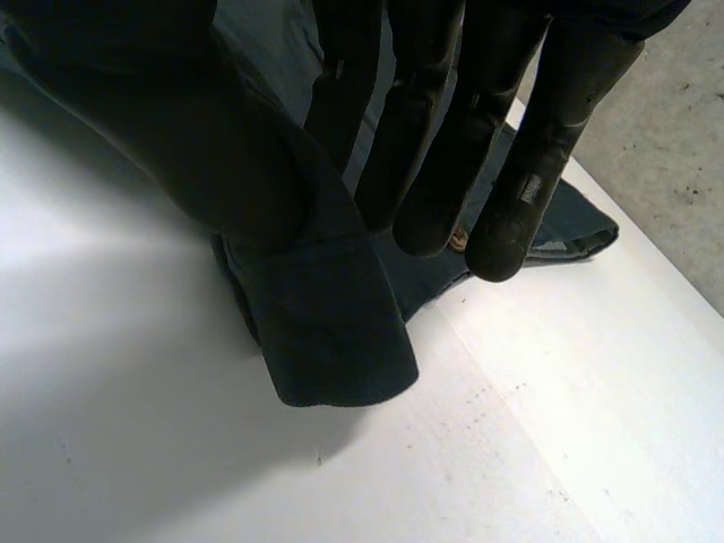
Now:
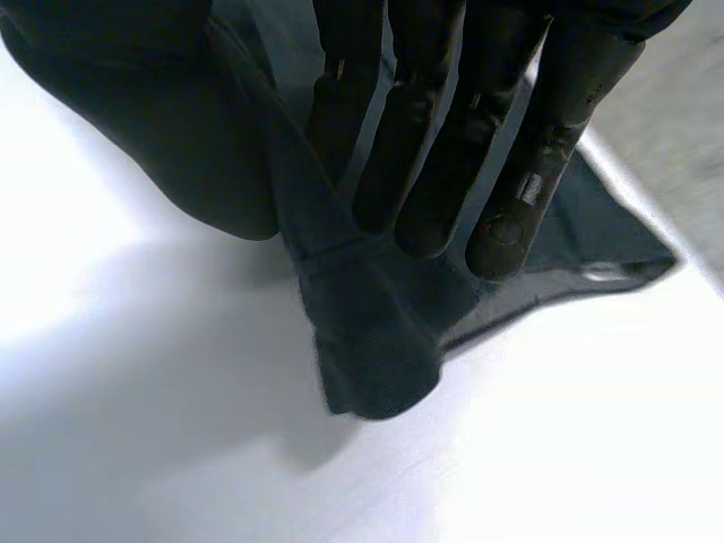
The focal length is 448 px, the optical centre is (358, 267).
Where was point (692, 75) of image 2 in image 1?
[666, 117]
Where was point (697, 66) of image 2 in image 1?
[669, 109]
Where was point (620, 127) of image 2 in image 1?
[607, 161]
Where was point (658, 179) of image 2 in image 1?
[644, 206]
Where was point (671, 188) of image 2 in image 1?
[656, 214]
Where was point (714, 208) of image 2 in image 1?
[695, 231]
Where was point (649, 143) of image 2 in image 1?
[634, 175]
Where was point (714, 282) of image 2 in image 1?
[701, 296]
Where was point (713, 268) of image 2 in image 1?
[698, 284]
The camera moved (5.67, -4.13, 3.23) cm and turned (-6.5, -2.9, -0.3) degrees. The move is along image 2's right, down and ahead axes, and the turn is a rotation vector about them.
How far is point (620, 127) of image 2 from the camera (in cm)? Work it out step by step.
Match in image 1: (607, 161)
Lens distortion: small
Without the rotation = (607, 161) rotated by (6.5, 2.9, 0.3) degrees = (648, 103)
Parallax in x = 648 − 620 = 28 px
Pixels from centre = 648 − 358 = 290 px
Depth = (focal length × move right − pixels from centre × move ahead) / parallax = (448 × 5.67 − 290 × 3.23) / 28 = (2540.16 − 936.7) / 28 = 1603.46 / 28 = 57.3 cm
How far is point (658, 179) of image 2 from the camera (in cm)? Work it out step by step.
Match in image 1: (644, 206)
Lens distortion: small
Without the rotation = (644, 206) rotated by (6.5, 2.9, 0.3) degrees = (685, 152)
Parallax in x = 685 − 658 = 27 px
Pixels from centre = 685 − 358 = 327 px
Depth = (focal length × move right − pixels from centre × move ahead) / parallax = (448 × 5.67 − 327 × 3.23) / 27 = (2540.16 − 1056.21) / 27 = 1483.95 / 27 = 55.0 cm
